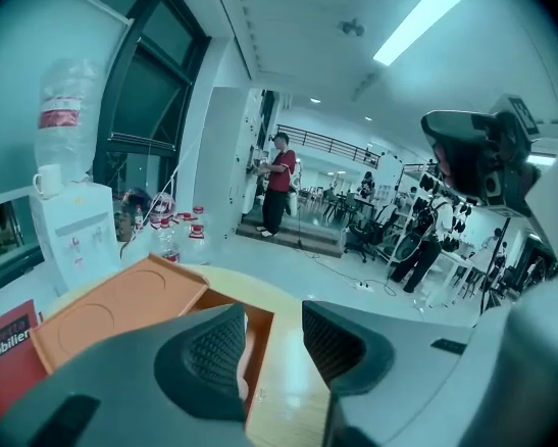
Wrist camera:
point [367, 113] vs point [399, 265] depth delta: 0.50 metres.
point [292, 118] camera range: 4.79 metres.
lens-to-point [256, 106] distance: 1.66 metres.
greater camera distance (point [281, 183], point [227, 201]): Point [281, 183].
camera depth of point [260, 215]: 2.86 metres.
